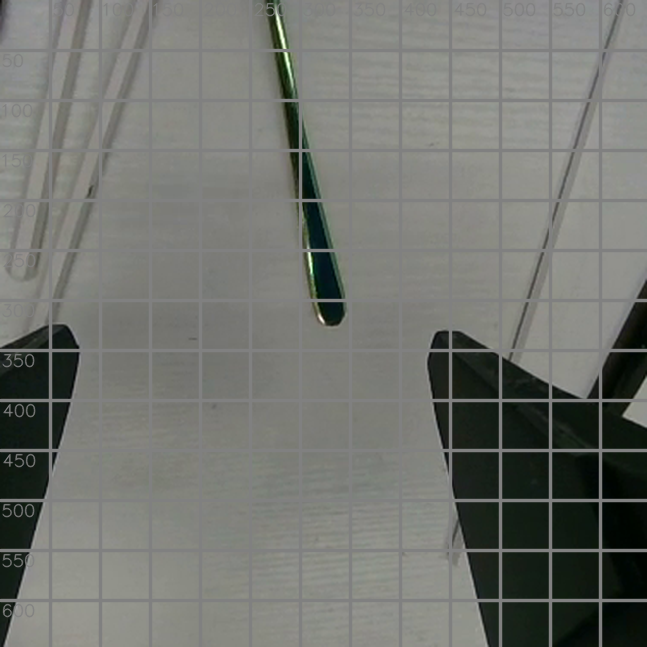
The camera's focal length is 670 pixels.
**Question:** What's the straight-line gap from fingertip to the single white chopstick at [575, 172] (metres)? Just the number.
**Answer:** 0.147

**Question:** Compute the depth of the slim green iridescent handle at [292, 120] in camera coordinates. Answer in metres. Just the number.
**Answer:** 0.209

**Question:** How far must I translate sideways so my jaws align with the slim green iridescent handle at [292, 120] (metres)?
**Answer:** right 0.010

